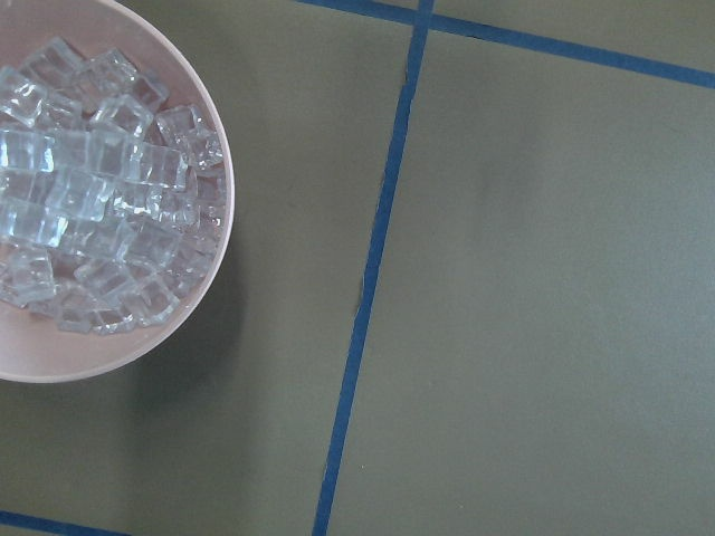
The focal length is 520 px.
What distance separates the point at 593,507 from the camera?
38.0 cm

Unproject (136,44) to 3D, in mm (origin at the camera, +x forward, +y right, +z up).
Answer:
(284, -122, 122)

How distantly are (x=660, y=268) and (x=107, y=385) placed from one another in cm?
40.1

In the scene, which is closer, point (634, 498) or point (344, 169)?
point (344, 169)

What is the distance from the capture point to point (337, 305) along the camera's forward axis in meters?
0.364

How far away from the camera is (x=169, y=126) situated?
0.307 meters

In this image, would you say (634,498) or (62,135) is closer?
(62,135)

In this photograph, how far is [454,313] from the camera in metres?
0.366

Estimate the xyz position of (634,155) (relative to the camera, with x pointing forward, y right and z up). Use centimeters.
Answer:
(35.8, 19.1, 7.7)

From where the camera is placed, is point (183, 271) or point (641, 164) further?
point (641, 164)

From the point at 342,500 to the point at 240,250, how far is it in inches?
7.71

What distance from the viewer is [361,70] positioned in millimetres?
350

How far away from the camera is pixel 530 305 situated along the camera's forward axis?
366 mm

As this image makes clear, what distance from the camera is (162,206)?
0.304 metres

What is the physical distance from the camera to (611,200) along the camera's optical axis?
361 millimetres

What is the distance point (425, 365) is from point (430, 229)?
0.319 ft

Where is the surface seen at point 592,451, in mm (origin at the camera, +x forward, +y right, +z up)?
(376, 170, -135)

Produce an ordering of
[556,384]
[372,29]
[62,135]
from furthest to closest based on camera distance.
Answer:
[556,384], [372,29], [62,135]

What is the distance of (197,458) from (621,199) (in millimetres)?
353

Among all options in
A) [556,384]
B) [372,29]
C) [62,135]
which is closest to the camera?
[62,135]

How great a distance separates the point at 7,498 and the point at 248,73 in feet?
1.151

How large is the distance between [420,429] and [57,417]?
26.0 centimetres

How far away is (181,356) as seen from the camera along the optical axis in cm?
36.5
